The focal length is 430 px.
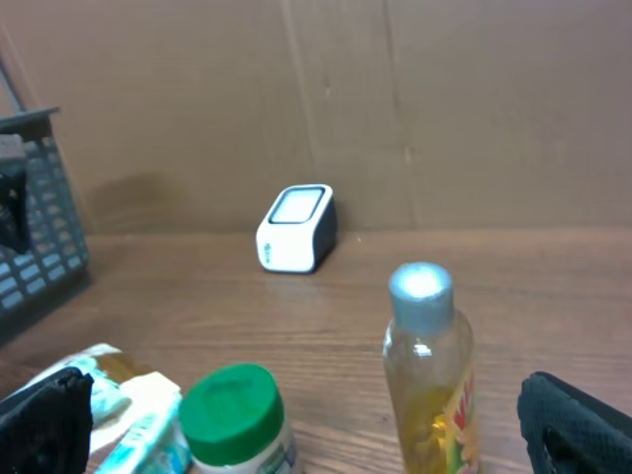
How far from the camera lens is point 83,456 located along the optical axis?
93 millimetres

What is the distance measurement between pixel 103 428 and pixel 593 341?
17.36 inches

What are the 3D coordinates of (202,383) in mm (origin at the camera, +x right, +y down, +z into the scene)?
(-79, 102, 296)

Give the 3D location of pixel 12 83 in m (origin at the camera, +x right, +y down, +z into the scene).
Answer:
(-0.645, -0.327, 0.897)

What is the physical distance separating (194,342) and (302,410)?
18.1cm

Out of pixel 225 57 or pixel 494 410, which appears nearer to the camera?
pixel 494 410

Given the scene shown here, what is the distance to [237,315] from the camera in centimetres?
53.1

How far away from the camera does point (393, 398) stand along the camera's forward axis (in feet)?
0.750

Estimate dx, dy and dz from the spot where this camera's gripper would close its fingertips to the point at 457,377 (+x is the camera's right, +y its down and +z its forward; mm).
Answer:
(72, 37, 121)

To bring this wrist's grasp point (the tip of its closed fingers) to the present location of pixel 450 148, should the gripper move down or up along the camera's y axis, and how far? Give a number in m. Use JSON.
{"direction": "up", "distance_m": 0.157}

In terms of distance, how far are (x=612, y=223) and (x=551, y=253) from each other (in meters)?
0.108

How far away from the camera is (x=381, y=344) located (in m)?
0.425

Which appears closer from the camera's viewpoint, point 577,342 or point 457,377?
point 457,377

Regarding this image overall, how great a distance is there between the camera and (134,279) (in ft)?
2.277

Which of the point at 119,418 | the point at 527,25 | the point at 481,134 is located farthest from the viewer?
the point at 481,134

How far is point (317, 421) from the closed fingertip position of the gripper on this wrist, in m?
0.281

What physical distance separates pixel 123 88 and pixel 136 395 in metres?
0.591

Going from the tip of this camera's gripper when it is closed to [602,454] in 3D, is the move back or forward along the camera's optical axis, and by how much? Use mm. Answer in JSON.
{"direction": "back", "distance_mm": 26}

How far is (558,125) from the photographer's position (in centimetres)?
52.2

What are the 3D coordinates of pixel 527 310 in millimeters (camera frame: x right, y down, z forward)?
(213, 73, 427)

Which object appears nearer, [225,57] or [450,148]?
[450,148]

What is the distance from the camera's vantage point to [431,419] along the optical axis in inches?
8.68

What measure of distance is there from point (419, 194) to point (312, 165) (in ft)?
0.571

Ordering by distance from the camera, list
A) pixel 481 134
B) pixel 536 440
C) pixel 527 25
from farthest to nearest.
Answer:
1. pixel 481 134
2. pixel 527 25
3. pixel 536 440

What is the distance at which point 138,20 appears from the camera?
0.700 metres

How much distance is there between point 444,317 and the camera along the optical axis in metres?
0.209

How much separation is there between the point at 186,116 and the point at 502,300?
23.10 inches
